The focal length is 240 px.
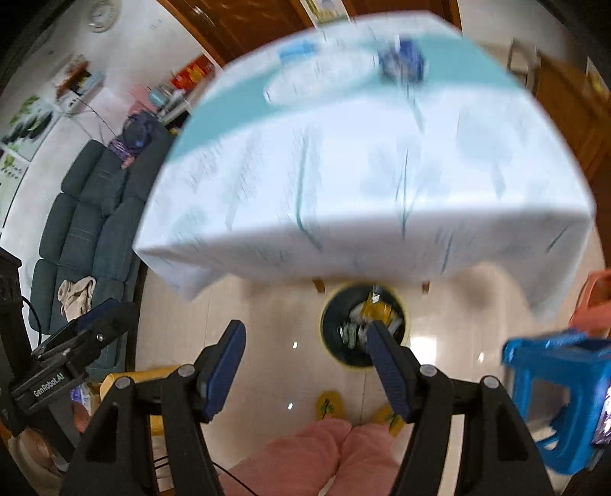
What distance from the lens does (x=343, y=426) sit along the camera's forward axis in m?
0.587

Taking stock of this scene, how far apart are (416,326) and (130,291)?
1.619 metres

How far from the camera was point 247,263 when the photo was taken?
12.61 inches

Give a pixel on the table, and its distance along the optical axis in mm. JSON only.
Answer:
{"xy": [362, 171], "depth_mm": 194}

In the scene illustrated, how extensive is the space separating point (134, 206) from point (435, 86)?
170.8 centimetres

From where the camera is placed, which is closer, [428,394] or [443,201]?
[428,394]

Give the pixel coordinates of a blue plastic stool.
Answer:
(578, 407)

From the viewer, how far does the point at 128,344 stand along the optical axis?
1.224 m

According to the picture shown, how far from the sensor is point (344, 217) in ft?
0.626

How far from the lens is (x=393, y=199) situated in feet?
0.571

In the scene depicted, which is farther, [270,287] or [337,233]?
[270,287]

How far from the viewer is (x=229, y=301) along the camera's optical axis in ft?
3.376

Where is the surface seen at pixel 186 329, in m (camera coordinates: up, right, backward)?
(-0.358, -0.635, -1.094)

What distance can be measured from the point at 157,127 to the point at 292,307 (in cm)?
174.8

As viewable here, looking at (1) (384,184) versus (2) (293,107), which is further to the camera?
(2) (293,107)

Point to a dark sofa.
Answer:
[87,229]

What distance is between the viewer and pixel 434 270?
26.3 centimetres

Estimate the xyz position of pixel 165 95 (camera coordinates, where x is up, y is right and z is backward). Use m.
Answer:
(1.533, -1.291, -1.443)

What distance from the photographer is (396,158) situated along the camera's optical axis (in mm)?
184

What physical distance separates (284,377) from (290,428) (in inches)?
8.65
